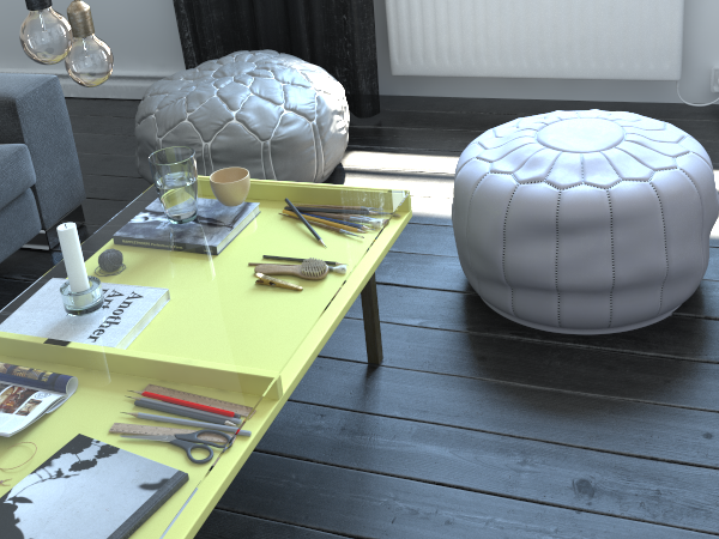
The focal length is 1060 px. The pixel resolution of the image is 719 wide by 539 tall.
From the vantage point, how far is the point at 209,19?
3740 millimetres

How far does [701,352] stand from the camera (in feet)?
7.66

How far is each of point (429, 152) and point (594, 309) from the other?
3.97 feet

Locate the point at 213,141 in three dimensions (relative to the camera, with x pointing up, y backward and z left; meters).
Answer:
(0.37, -3.00, 0.42)

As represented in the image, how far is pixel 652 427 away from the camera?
2.13 meters

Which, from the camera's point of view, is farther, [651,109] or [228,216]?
[228,216]

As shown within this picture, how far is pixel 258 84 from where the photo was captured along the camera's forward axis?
3097 mm

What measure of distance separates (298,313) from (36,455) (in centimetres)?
316

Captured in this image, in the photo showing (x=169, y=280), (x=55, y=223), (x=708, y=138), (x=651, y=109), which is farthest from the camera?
(x=169, y=280)

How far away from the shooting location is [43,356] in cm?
1159

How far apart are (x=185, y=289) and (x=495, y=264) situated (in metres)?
9.57

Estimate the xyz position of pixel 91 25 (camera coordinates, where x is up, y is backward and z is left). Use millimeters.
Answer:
(365, -1541, 401)

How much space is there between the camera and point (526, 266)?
2339mm

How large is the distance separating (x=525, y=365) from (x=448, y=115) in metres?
1.56

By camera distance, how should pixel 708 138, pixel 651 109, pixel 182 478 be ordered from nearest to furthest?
pixel 708 138, pixel 651 109, pixel 182 478

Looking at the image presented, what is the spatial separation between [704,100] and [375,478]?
2.13 m

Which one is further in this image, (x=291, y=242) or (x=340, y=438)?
(x=291, y=242)

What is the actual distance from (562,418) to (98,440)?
9.65m

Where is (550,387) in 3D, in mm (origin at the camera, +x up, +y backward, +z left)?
(-246, -2276, -401)

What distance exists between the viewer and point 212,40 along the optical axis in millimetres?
3778

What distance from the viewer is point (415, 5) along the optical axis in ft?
12.0

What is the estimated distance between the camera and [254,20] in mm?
3709

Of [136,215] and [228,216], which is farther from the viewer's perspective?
[136,215]
